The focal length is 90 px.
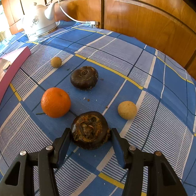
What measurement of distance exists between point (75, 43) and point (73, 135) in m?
0.238

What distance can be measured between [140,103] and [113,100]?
0.156ft

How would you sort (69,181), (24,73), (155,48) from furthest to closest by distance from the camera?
1. (155,48)
2. (24,73)
3. (69,181)

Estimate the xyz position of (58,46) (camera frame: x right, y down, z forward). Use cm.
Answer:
(-10.8, -14.7, 21.5)

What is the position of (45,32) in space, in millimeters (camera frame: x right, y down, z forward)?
(-211, -285, 275)

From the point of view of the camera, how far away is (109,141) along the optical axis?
0.113 metres

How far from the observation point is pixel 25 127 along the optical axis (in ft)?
0.357

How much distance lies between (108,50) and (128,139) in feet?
0.663

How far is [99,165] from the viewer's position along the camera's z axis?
9.4cm

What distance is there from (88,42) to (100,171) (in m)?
0.288

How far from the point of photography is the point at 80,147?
3.88 inches

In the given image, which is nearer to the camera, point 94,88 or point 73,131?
point 73,131

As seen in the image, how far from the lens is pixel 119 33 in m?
0.307

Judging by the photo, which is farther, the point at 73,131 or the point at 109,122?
the point at 109,122

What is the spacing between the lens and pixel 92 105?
13.8cm

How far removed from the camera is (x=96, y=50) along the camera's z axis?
0.683 feet

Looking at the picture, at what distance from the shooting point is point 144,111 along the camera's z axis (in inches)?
5.33

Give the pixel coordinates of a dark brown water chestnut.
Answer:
[89,135]
